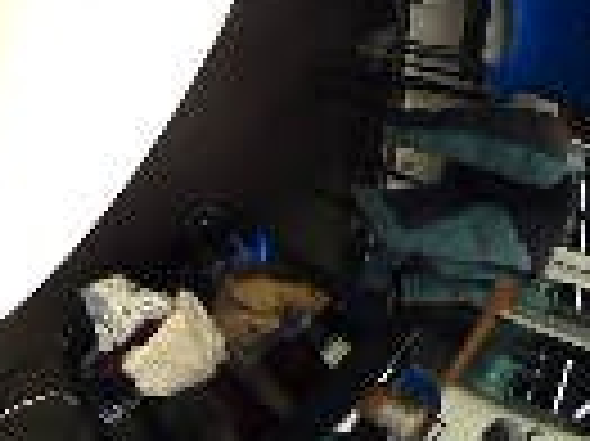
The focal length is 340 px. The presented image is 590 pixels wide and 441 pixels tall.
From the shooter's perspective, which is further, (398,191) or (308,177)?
(308,177)

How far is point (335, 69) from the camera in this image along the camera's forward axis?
1519mm

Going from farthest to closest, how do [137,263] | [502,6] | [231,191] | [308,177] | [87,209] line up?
[308,177]
[231,191]
[137,263]
[502,6]
[87,209]

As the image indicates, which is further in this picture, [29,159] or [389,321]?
[389,321]

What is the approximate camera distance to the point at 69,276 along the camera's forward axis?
97.0 cm

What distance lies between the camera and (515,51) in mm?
867

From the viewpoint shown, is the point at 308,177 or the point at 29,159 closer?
the point at 29,159

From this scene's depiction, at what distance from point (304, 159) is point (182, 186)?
2.222ft

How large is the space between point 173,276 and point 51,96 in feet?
3.67

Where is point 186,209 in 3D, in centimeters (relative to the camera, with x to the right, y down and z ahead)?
(-38.3, -2.7, 120.7)

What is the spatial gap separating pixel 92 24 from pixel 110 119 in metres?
0.06

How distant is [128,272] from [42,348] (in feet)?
1.43

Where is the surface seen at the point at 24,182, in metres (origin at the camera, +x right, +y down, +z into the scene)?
(-0.143, -0.008, 0.148)

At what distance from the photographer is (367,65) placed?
1.72 metres

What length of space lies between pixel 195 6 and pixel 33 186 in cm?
14.6

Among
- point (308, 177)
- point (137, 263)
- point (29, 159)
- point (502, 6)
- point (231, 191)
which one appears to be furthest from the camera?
point (308, 177)

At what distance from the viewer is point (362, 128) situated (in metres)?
1.95

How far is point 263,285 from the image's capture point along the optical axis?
1007mm

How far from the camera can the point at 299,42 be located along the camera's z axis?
1.25 metres

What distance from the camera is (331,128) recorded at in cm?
169.1

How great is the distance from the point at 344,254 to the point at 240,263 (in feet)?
5.01

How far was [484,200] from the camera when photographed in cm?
109.1

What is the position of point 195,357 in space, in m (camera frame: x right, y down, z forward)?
(-0.299, 0.475, 1.134)
